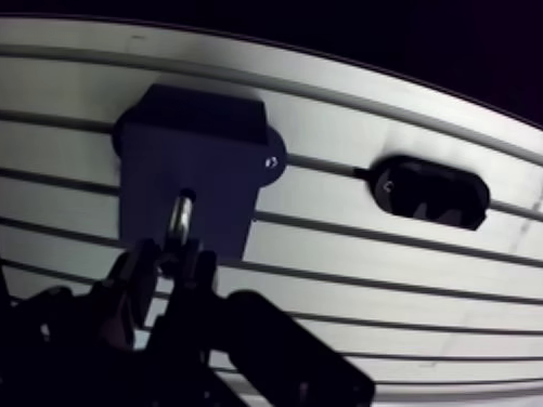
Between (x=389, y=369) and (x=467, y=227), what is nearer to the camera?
(x=467, y=227)

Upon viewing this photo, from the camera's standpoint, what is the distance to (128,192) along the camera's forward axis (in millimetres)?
214

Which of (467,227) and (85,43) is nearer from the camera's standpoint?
(85,43)

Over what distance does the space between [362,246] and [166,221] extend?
0.171 metres

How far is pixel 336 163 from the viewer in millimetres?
298

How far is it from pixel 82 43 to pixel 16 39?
51mm

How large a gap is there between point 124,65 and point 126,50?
0.012 metres

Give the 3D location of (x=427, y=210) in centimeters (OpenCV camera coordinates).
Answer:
(10.6, 0.4, 26.9)

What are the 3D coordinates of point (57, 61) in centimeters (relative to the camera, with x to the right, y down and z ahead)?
(-14.1, -9.7, 24.0)

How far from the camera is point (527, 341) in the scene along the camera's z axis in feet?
1.394

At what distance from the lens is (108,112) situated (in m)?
0.262

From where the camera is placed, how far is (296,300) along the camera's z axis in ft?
1.182

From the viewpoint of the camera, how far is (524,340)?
422mm

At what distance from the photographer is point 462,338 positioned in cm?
40.7

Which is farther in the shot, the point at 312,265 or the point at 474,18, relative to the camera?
the point at 312,265

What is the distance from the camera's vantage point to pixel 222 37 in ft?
0.793

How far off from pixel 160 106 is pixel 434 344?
367 mm

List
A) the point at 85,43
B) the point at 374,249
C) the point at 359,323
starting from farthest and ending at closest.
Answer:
1. the point at 359,323
2. the point at 374,249
3. the point at 85,43

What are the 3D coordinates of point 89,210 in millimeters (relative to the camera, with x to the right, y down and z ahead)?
(-142, 5, 303)

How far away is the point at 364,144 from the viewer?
28.3 centimetres

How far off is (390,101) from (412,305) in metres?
0.203

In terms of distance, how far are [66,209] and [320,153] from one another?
20.0 centimetres

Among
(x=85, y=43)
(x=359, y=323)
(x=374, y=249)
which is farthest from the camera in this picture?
(x=359, y=323)
